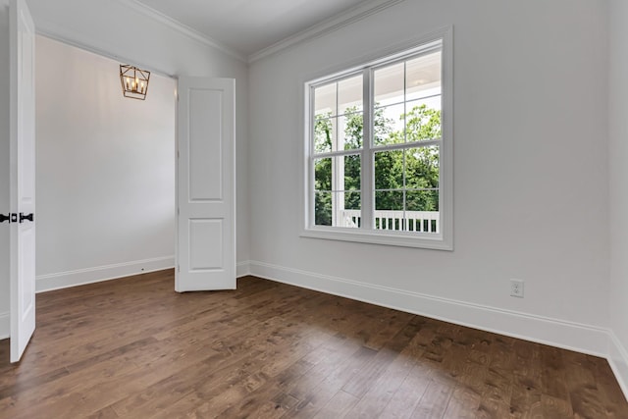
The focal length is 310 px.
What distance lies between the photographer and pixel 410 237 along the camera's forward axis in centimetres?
285

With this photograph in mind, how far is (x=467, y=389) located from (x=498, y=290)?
39.1 inches

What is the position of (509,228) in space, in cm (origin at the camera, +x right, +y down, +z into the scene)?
(148, 14, 237)

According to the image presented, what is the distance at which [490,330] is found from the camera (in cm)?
242

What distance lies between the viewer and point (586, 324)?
209cm

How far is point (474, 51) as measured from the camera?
2.50m

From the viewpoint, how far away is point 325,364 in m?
1.94

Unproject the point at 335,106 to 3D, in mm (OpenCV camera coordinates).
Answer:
(238, -1160, 3529)

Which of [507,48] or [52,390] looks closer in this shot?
[52,390]

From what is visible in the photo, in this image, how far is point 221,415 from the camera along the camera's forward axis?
58.0 inches

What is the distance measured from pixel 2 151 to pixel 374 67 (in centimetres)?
317

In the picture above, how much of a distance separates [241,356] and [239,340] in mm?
240

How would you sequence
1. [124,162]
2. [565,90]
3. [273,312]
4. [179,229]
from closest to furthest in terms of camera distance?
1. [565,90]
2. [273,312]
3. [179,229]
4. [124,162]

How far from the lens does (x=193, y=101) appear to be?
11.4ft

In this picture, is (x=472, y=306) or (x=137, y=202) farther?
(x=137, y=202)

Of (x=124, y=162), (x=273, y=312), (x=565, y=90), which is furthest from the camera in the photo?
(x=124, y=162)

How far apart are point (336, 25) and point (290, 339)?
10.1ft

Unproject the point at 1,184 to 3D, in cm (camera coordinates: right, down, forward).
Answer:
(-228, -18, 229)

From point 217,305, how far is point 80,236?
2258 millimetres

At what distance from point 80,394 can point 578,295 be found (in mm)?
3059

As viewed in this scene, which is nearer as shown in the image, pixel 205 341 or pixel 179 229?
pixel 205 341

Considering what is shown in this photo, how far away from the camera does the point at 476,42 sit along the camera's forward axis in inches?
97.9

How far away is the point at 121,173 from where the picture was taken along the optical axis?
4.34 meters
